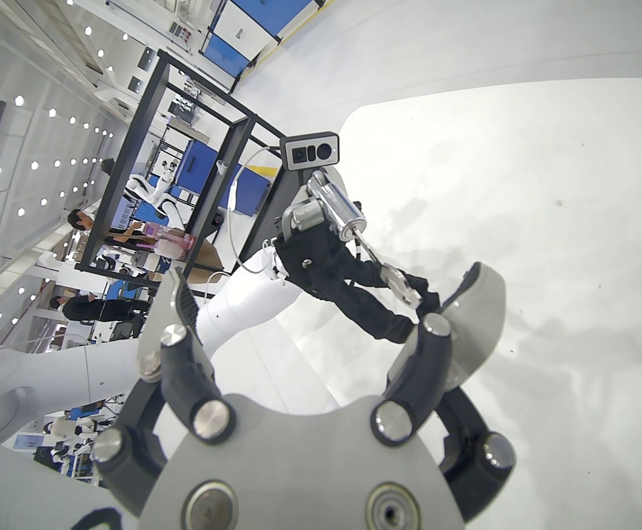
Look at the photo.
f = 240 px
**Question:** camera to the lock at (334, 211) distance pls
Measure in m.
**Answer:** ~0.137 m

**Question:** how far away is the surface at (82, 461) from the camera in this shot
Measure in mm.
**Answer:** ~3217 mm

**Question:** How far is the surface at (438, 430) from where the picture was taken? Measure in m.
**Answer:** ~0.290 m

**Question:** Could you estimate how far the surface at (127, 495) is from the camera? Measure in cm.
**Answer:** ~5.3 cm

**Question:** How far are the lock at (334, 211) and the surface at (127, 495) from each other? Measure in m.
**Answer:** ~0.132 m

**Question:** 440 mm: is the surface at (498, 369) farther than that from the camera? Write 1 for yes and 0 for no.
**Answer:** 0

